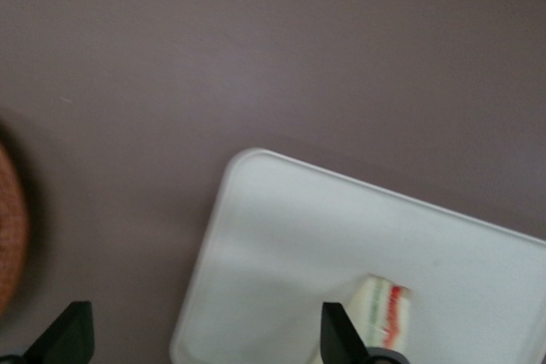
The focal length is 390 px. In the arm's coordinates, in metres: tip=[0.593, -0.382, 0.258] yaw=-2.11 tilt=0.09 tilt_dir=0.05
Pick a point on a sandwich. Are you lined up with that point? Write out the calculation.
Sandwich: at (379, 317)
Going straight down, the gripper lands at: (237, 210)
Offset right in the image ≈ 0.146 m
Offset up in the image ≈ -0.110 m
Image right, in the arm's axes = (cos(yaw), sin(yaw)) = (cos(-2.11), sin(-2.11)) = (-0.513, -0.858)
Image up, in the arm's axes = (-sin(yaw), cos(yaw)) = (0.858, -0.513)
Move = offset right * image right + offset up * image up = 0.146 * (-0.513, -0.858) + (-0.110) * (0.858, -0.513) = (-0.169, -0.069) m
New position = tip + move = (0.593, -0.382) + (-0.169, -0.069) = (0.424, -0.451) m
Distance to move = sqrt((-0.169)^2 + (-0.069)^2) = 0.183 m
Lined up (within 0.02 m)? 0.183 >= 0.02, so no
